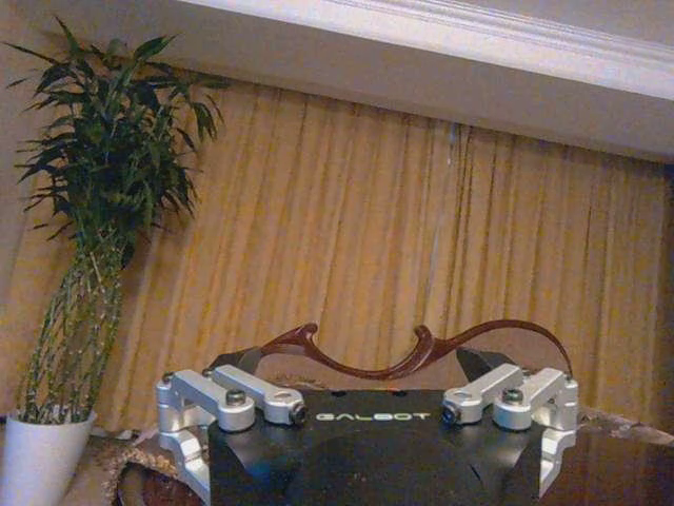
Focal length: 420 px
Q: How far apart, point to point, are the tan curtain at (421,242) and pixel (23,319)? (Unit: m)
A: They're about 2.42 m apart.
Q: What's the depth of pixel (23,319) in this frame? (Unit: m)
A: Around 2.38 m.
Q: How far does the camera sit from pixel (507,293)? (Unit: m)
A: That's 2.69 m.
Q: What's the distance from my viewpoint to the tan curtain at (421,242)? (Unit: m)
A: Close to 2.65 m.
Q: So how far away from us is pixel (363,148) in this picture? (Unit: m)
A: About 2.71 m from the camera.
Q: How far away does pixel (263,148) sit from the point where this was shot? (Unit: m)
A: Somewhere near 2.66 m.
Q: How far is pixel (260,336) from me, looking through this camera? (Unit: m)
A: Roughly 2.52 m.
